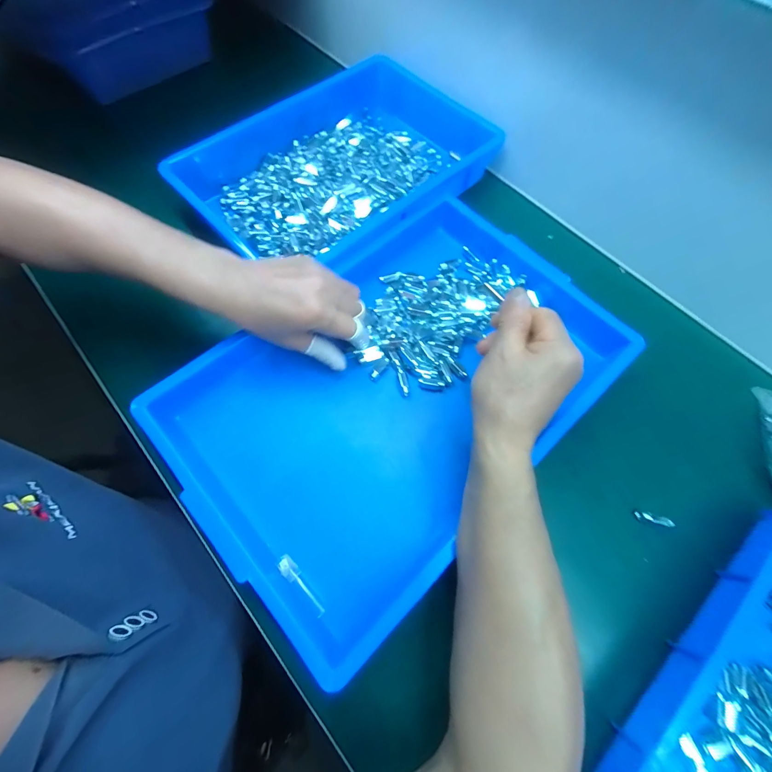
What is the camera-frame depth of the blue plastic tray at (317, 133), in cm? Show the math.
Edge pixels: (212, 230), (462, 106)
Physical span across the view ≈ 36.6 cm
Span in the image = √((462 − 212)² + (230 − 106)²) = 279 px
Focal length ≈ 340 px
Depth = focal length × physical span ÷ span in the image = 340 × 36.6 ÷ 279 = 44.6 cm
